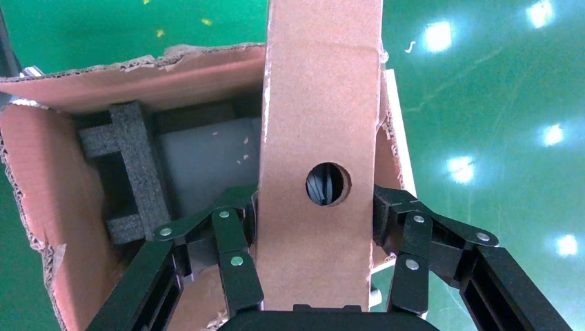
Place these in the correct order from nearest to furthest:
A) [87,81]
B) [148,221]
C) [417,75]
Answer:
[87,81] → [148,221] → [417,75]

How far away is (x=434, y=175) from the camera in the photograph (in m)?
0.66

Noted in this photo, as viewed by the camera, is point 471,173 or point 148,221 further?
point 471,173

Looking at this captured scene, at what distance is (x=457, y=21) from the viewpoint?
25.03 inches

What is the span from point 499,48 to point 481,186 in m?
0.31

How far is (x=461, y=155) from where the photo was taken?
674mm

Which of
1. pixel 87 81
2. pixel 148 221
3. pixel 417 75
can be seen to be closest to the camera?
pixel 87 81

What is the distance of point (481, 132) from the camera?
680 mm

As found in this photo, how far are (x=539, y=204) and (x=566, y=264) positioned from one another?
0.634ft

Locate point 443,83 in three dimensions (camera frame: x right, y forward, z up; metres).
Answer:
(0.322, 0.645, 0.185)

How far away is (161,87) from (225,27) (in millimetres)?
194

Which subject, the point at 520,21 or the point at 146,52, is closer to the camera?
the point at 146,52

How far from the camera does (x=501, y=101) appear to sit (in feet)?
2.24

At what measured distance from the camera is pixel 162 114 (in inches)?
21.17

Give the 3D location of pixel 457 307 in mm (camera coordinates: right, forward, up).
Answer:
(380, 697, -325)

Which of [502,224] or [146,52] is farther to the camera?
[502,224]

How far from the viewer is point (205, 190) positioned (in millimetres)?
569

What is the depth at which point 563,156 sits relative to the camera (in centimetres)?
74.2

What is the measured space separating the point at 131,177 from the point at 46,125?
11.8 cm

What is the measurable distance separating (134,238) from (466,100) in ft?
2.32

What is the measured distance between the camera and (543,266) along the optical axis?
0.77 m

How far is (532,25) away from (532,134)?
0.25 meters

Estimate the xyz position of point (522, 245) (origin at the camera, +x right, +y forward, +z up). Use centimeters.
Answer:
(57.0, 74.4, -19.1)
